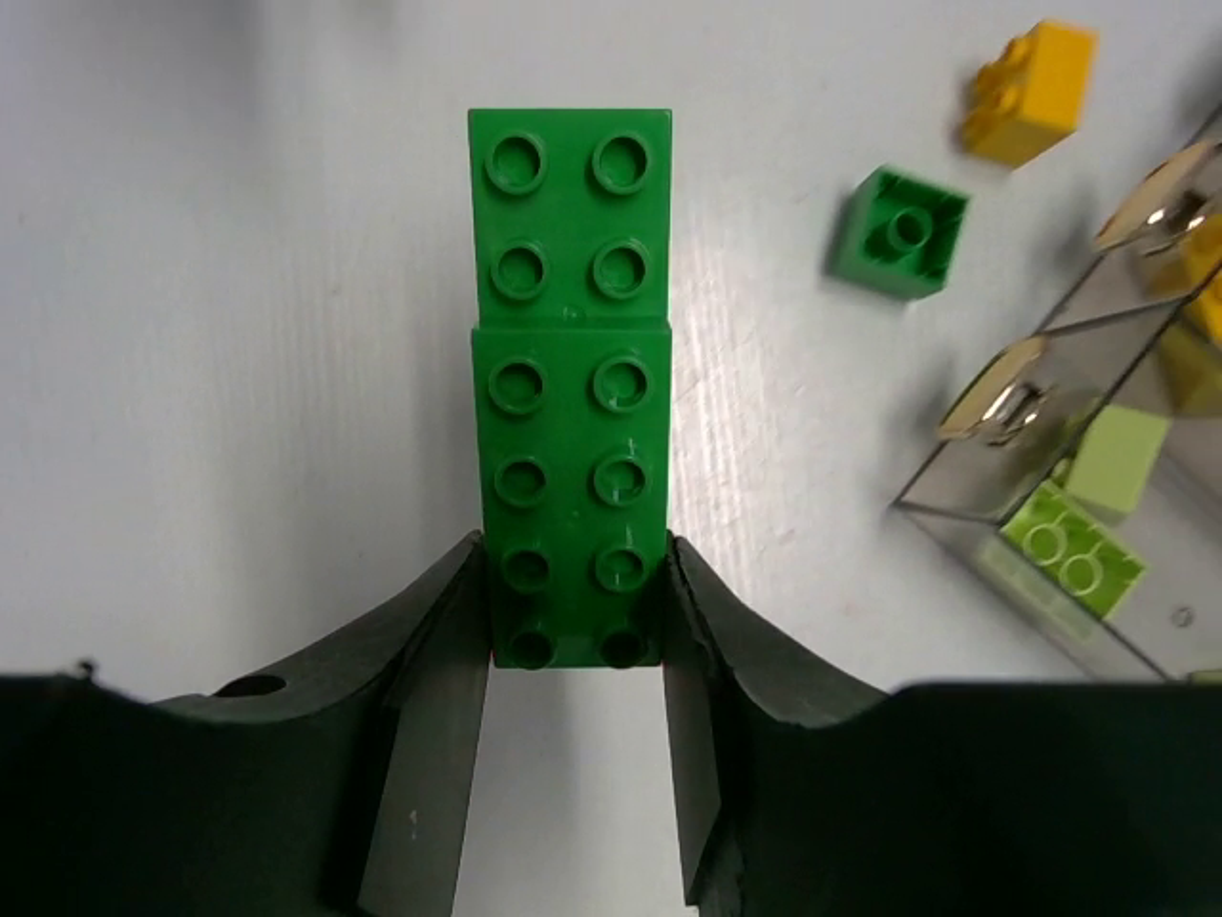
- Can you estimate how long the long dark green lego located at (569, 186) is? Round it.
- About 9 cm, I think.
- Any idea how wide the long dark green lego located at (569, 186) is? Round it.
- Probably around 3 cm.
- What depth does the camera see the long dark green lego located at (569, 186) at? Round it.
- About 12 cm.
